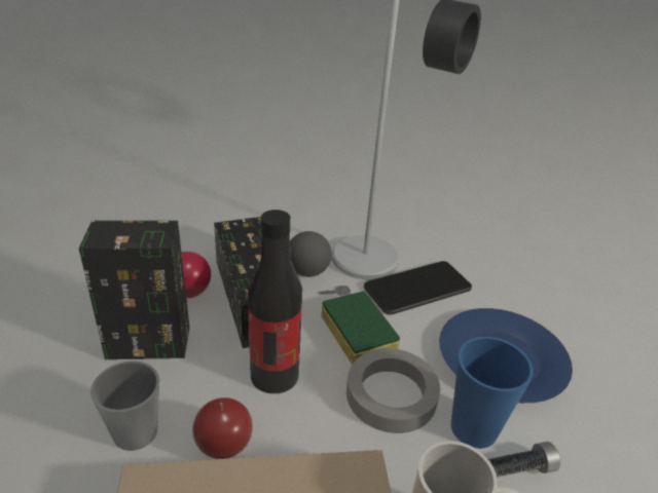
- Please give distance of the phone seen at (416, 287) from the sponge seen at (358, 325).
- 0.147 m
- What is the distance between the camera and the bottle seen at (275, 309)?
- 0.608 m
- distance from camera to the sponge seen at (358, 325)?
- 0.749 m
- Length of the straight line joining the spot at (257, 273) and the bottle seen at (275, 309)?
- 0.042 m
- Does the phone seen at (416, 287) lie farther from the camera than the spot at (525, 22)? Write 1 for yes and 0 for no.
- 0
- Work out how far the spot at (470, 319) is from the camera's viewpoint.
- 0.797 m
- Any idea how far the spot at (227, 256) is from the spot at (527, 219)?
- 0.574 m
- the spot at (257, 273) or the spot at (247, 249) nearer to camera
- the spot at (257, 273)
